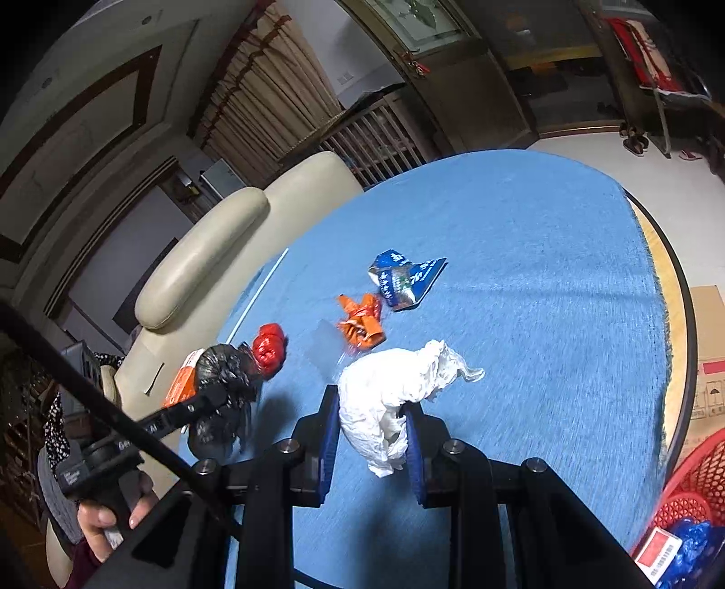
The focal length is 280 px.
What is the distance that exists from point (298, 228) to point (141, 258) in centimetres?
381.0

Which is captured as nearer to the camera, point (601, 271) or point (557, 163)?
point (601, 271)

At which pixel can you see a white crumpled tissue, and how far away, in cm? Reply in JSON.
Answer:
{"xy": [390, 385], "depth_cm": 10.8}

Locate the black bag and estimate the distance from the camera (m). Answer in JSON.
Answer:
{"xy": [222, 381], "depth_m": 0.202}

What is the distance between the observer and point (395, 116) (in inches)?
63.16

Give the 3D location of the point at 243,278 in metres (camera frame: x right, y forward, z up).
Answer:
(-0.359, 0.752, 0.116)

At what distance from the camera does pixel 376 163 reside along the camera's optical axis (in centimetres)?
207.0

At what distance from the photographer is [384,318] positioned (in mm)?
315

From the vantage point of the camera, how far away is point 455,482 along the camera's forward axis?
6.6 cm

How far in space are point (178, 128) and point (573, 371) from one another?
5119 millimetres

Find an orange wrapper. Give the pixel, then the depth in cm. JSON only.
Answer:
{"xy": [363, 320], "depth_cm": 29.7}

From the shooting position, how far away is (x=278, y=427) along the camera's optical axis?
0.302 meters

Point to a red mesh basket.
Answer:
(698, 480)

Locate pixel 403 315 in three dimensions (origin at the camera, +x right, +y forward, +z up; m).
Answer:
(0.041, 0.298, 0.003)

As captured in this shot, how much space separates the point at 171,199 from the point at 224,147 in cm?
114.1

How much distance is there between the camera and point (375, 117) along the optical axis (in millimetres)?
1667

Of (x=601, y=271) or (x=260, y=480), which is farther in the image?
(x=601, y=271)

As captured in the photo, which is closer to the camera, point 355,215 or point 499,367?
point 499,367

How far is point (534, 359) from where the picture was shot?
7.05 inches

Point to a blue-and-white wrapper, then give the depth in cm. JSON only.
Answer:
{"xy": [403, 279], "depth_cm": 30.3}

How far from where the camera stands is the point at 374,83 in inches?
75.75

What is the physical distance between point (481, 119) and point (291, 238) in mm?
1698
